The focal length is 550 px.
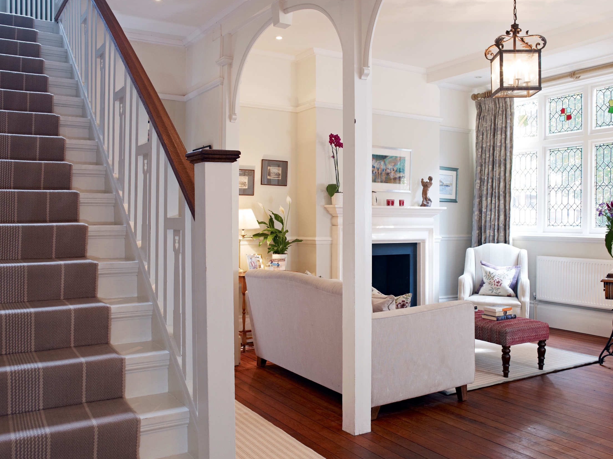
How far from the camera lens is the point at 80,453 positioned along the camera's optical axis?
1.88m

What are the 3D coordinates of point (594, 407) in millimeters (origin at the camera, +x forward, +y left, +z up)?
(3699, -1962, -1216)

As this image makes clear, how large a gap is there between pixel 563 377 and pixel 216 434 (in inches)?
140

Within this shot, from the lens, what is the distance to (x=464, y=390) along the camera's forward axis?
3.87 metres

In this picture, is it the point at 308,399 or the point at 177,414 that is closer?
the point at 177,414

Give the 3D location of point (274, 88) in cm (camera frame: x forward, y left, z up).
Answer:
(598, 35, 154)

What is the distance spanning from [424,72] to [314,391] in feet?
14.3

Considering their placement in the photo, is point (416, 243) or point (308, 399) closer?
point (308, 399)

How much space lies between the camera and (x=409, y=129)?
6653 mm

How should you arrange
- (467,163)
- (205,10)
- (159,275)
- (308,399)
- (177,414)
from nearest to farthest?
(177,414) < (159,275) < (308,399) < (205,10) < (467,163)

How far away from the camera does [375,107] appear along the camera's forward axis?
6.34m

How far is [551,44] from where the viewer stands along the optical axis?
548 cm

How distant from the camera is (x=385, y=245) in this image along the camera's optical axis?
6464mm

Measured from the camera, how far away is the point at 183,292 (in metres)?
2.05

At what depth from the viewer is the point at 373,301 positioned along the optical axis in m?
3.74

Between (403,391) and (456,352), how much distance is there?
1.67 ft

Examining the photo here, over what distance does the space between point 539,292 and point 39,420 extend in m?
5.90

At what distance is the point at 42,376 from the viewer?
203 cm

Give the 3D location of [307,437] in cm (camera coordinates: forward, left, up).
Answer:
(321, -1, -121)

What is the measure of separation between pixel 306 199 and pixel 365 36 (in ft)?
9.64

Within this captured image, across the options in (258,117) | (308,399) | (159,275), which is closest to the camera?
(159,275)

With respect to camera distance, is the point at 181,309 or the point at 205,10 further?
the point at 205,10

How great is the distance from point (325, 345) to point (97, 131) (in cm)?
201
